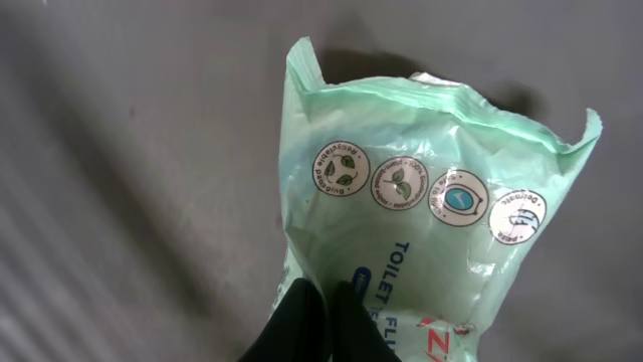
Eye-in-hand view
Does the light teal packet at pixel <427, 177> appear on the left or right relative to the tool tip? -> Right
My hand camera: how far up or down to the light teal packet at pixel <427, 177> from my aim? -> 1.4 inches up
